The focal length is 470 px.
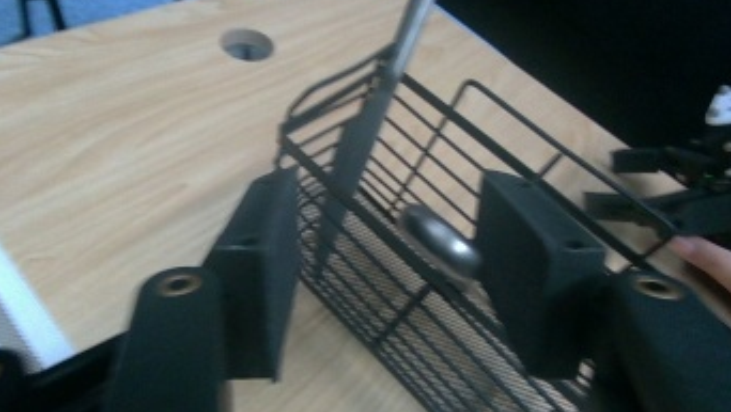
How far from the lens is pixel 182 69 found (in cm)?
38.6

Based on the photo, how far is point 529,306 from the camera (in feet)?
0.27

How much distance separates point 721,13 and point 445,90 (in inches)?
35.32

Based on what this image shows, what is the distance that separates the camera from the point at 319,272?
0.924ft

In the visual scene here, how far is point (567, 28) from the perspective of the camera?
4.013ft

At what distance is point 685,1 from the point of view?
1.02m

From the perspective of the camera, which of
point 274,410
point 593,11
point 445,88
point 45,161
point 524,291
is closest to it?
point 524,291

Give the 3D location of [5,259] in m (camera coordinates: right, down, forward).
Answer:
(-0.207, 0.031, 0.257)

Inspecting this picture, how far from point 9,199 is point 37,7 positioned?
1268mm

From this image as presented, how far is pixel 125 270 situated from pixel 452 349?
0.21 meters

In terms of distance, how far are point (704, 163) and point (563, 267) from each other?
0.40 m

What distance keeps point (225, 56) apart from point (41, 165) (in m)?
0.18

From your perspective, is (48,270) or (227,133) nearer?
(48,270)

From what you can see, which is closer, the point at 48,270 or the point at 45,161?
the point at 48,270

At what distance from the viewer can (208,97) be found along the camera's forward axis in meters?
0.37

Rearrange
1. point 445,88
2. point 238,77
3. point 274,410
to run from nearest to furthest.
1. point 274,410
2. point 238,77
3. point 445,88

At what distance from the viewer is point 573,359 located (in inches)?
3.21

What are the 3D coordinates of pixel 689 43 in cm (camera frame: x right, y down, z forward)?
(72.3, -36.4, 105.0)

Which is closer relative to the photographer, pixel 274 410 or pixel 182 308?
pixel 182 308

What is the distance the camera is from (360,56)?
462 millimetres

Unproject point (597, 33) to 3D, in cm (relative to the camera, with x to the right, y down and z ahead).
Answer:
(58.2, -43.7, 117.4)

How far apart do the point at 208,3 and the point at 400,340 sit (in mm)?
375

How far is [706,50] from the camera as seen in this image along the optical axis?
3.389ft
